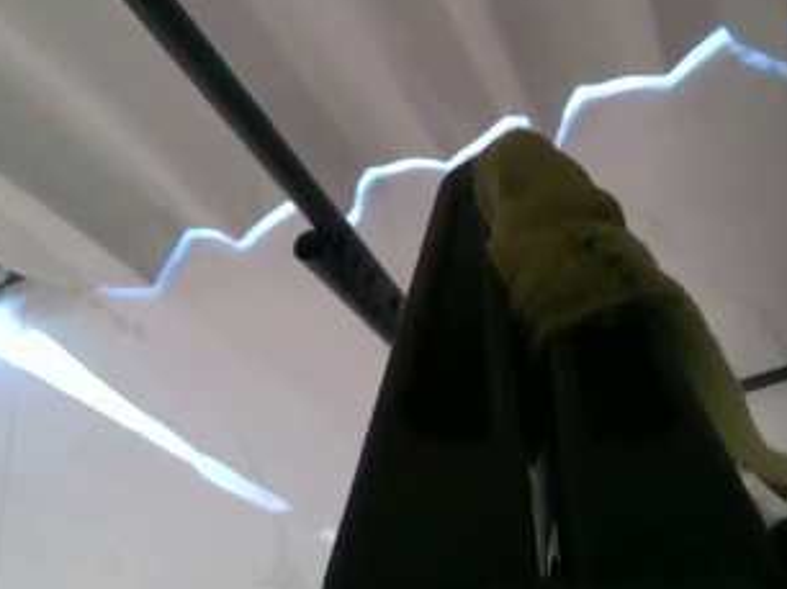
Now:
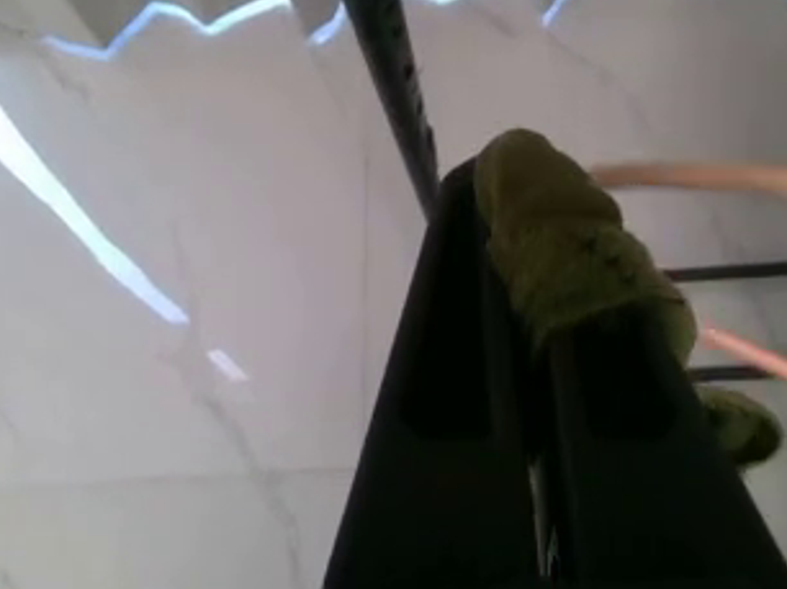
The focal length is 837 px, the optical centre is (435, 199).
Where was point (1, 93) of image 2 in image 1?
[71, 346]
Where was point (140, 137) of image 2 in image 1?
[198, 362]
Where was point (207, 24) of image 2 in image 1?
[239, 239]
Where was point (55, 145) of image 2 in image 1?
[123, 388]
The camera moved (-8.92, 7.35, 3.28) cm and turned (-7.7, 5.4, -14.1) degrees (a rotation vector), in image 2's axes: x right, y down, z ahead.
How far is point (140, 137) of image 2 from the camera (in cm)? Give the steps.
Match in image 1: (198, 362)
Lens distortion: small
Corrected for the turn = (198, 362) rotated by (7.7, -5.4, 14.1) degrees = (95, 179)
Parallax in x = 95 - 140 = -45 px
Pixels from centre = 95 - 435 = -340 px
Depth = (focal length * move right - pixels from centre * move ahead) / parallax = (837 * (-8.92) - (-340) * 3.28) / (-45) = (-7466.04 - (-1115.2)) / (-45) = -6350.84 / (-45) = 141.1 cm
